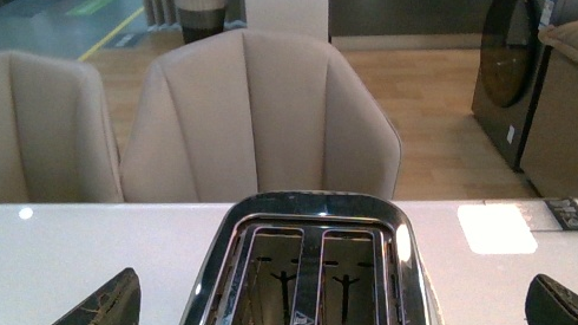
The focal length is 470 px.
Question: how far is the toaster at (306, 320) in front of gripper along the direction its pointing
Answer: Approx. 13 centimetres.

